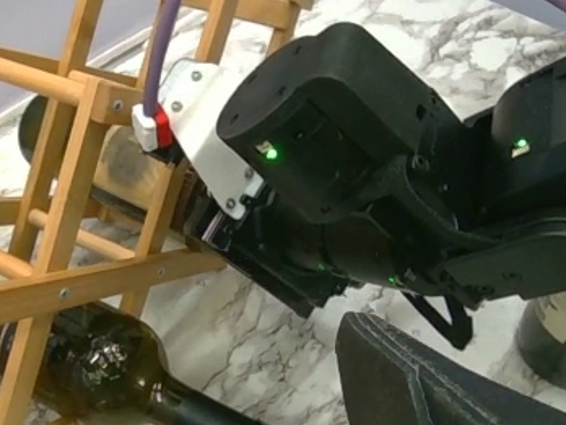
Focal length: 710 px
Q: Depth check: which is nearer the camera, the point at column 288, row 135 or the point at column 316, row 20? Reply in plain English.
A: Between the point at column 288, row 135 and the point at column 316, row 20, the one closer to the camera is the point at column 288, row 135.
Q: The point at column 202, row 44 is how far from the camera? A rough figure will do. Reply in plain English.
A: The range from the camera to the point at column 202, row 44 is 442 mm.
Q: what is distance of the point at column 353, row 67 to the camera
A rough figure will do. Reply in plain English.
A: The camera is separated from the point at column 353, row 67 by 270 mm.
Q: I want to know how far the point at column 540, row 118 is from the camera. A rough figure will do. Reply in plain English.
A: In camera coordinates, the point at column 540, row 118 has a depth of 280 mm.
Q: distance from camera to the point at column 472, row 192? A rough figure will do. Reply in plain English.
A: The camera depth at the point at column 472, row 192 is 298 mm.
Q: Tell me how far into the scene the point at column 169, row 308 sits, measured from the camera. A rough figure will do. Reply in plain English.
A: Judging by eye, the point at column 169, row 308 is 544 mm from the camera.
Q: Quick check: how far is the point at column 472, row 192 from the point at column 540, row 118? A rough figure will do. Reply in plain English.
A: Measured in 3D, the distance from the point at column 472, row 192 to the point at column 540, row 118 is 38 mm.
